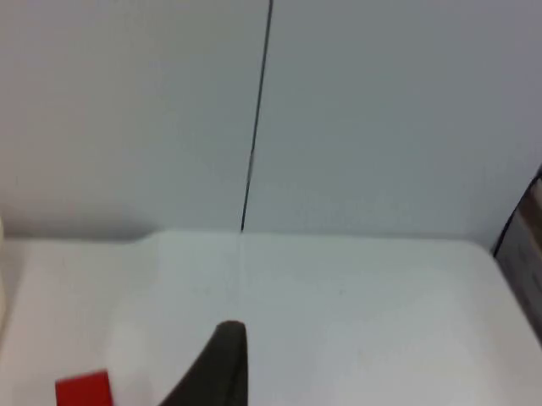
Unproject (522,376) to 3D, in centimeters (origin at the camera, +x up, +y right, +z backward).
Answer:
(-18.9, 30.0, -61.8)

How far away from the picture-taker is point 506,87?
1.978 ft

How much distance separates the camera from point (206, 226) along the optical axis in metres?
0.73

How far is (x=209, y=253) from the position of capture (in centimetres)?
70.6

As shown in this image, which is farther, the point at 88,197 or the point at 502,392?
the point at 88,197

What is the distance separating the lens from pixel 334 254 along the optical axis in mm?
737

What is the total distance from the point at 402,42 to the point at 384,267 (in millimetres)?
314

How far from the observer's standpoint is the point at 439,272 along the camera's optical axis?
738mm

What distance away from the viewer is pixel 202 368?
91 mm

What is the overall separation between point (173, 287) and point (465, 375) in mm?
366

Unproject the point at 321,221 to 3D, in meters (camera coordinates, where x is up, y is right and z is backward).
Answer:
(-0.005, 0.075, -0.746)

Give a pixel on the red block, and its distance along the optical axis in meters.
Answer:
[83, 391], 0.482 meters

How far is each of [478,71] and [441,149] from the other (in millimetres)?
112

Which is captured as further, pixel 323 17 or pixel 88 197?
pixel 88 197

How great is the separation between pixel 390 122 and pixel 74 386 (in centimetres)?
44.9

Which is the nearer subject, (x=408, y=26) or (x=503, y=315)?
(x=408, y=26)

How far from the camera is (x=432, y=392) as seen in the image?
58.4 centimetres

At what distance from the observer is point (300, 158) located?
0.65 m
